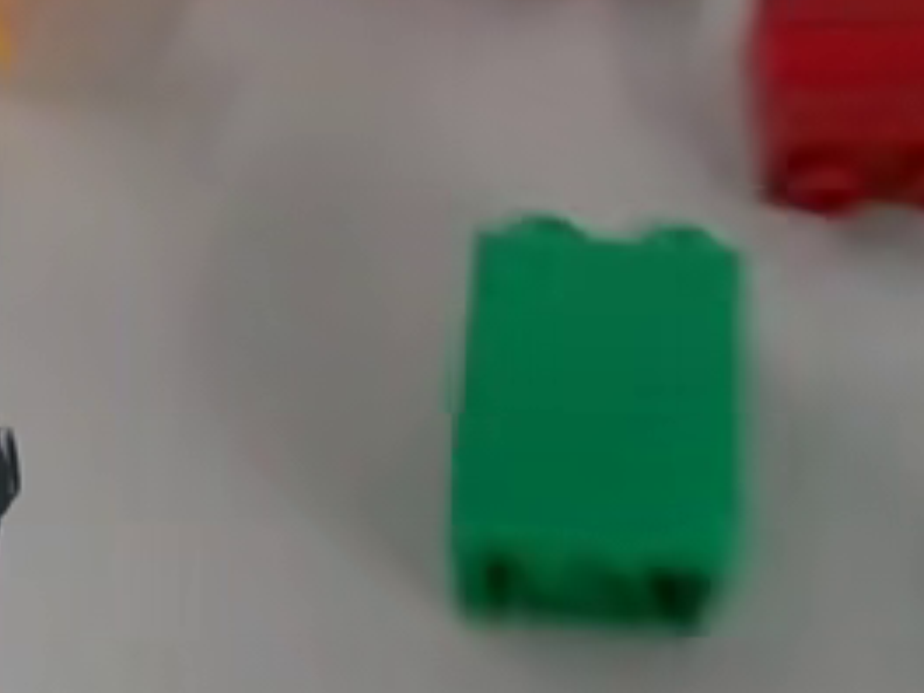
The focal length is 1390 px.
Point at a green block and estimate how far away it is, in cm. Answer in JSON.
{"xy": [603, 393], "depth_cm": 14.8}
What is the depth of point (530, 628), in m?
0.163
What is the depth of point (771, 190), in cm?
18.6
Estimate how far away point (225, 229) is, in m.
0.190
